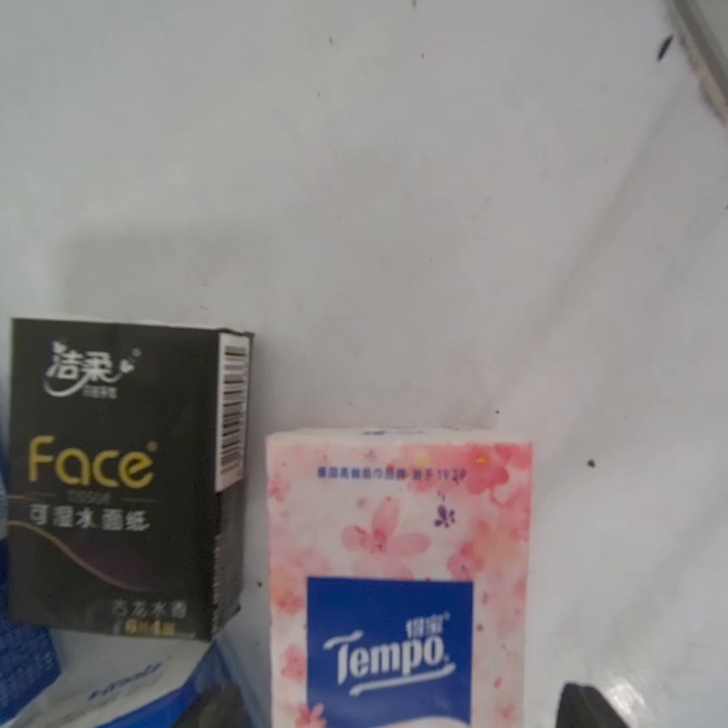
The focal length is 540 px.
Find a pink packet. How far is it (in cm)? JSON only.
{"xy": [401, 511], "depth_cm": 9.9}
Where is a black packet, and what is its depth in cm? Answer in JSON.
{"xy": [128, 397], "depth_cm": 10.8}
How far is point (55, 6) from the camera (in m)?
0.123
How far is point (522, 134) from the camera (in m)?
0.123
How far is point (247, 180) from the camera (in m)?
0.124
